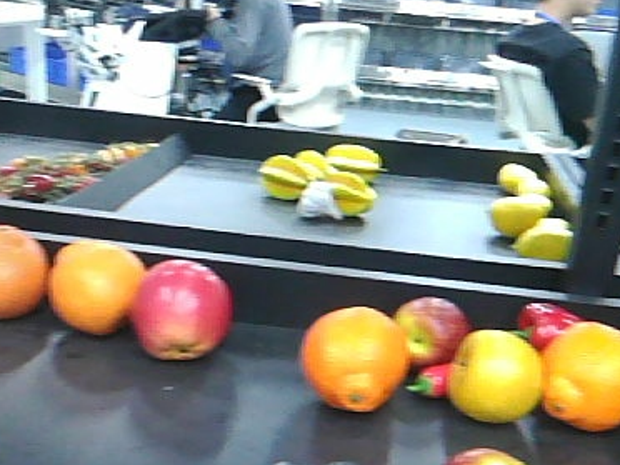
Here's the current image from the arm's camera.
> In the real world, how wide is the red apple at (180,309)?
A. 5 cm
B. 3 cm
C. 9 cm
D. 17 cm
C. 9 cm
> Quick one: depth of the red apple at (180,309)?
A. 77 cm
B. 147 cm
A. 77 cm
